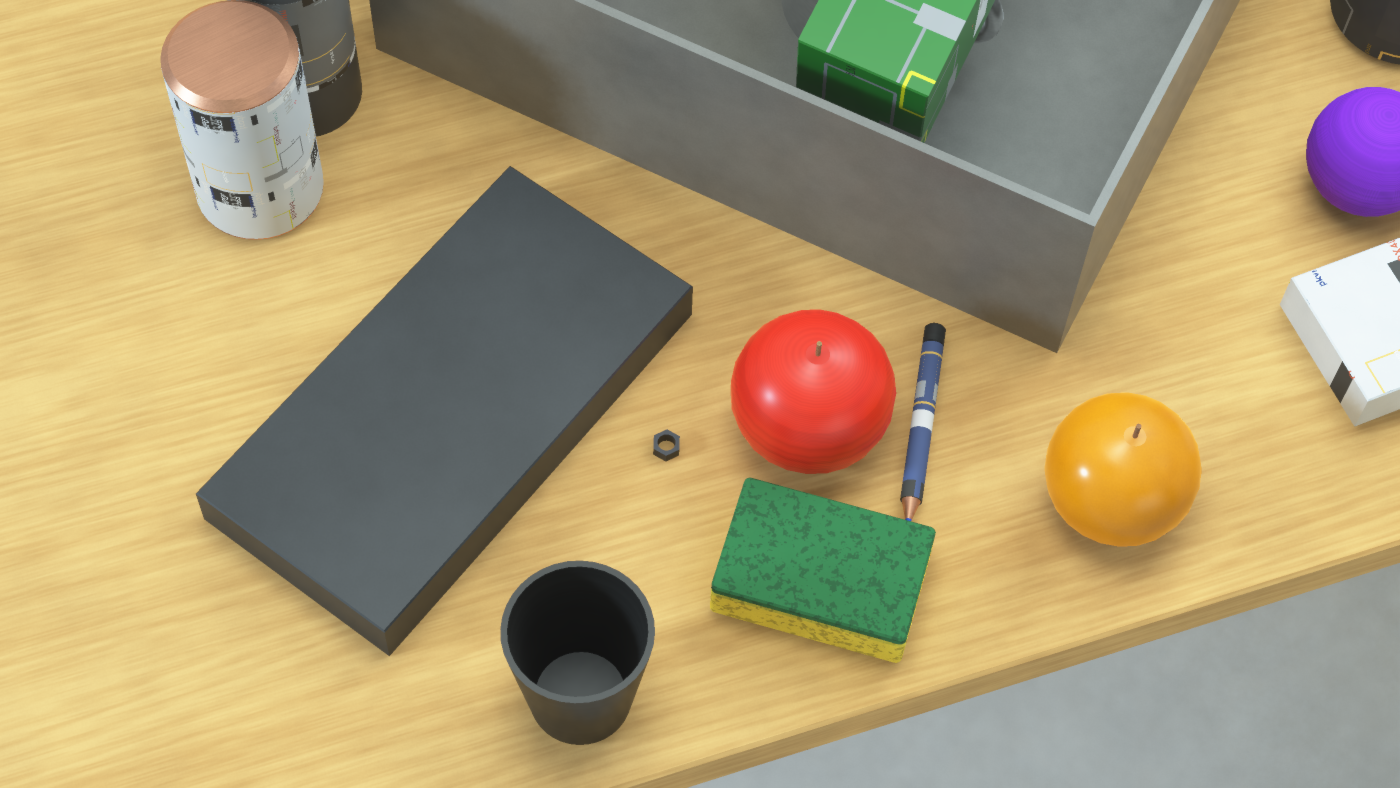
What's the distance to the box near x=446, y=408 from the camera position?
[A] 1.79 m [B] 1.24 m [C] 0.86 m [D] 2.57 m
[B]
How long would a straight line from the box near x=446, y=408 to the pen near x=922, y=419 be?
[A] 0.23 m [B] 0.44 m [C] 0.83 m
[A]
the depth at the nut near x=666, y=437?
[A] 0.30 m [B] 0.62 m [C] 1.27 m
[C]
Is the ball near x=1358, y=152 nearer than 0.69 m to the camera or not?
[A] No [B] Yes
[A]
